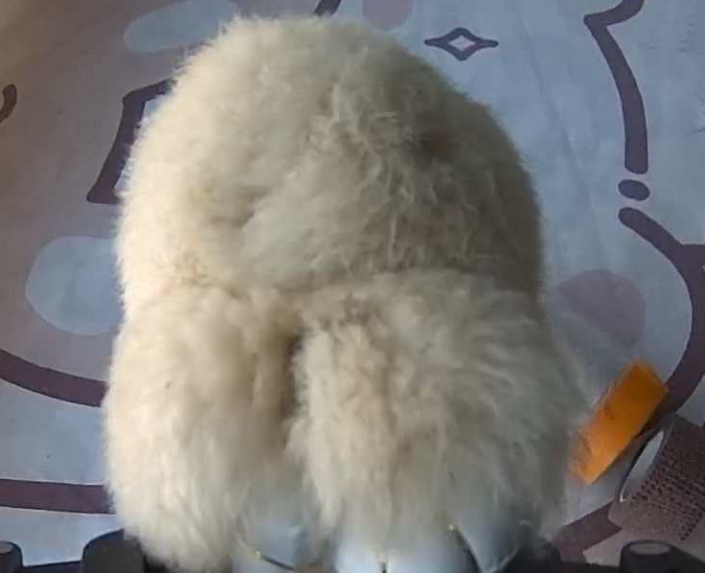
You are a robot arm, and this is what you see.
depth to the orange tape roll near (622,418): 22.0 cm
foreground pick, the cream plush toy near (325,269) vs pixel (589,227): the cream plush toy near (325,269)
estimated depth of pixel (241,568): 8.8 cm
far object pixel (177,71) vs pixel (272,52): pixel (177,71)
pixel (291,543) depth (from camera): 8.5 cm
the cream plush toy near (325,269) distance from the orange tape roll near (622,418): 16.2 cm
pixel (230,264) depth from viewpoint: 9.6 cm
